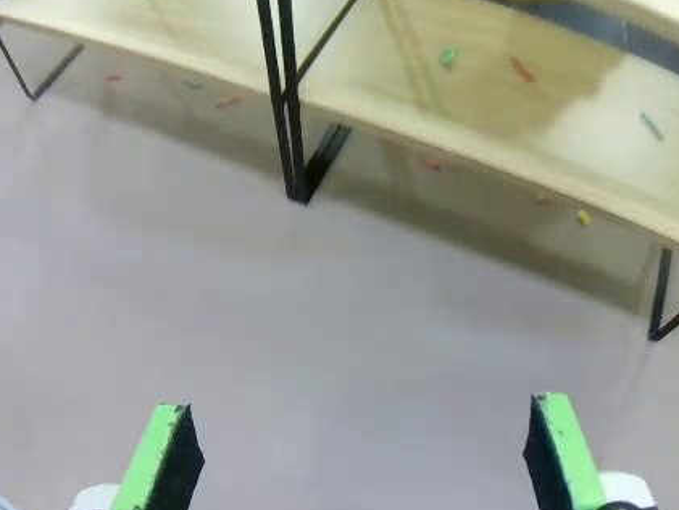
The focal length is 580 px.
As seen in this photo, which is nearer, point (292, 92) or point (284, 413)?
point (292, 92)

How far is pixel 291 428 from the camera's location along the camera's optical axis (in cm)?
51.0

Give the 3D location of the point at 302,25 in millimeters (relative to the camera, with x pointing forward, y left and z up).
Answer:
(522, 36, 217)

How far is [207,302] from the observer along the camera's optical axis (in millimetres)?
566

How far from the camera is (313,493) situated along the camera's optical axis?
48.4cm

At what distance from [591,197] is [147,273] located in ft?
1.408

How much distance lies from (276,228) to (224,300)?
9.4 centimetres

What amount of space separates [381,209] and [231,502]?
329 millimetres

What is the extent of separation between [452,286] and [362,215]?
12.0cm

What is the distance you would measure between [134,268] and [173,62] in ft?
0.712

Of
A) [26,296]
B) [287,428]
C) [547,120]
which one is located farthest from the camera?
[26,296]

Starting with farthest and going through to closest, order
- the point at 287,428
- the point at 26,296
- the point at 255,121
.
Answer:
1. the point at 255,121
2. the point at 26,296
3. the point at 287,428

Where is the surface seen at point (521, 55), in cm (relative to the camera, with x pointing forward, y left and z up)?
(49.5, -16.7, 18.2)

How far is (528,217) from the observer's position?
604mm

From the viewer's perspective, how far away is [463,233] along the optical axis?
596mm

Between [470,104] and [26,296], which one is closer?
[470,104]

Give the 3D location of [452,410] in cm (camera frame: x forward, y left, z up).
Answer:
(51.6, -10.3, -14.3)

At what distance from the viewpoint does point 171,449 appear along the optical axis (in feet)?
0.372

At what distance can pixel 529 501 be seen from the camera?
0.475 m

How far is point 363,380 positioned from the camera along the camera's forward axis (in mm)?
530

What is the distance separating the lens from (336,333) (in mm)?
551

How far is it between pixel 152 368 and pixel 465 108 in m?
0.372

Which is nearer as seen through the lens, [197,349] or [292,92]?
[292,92]
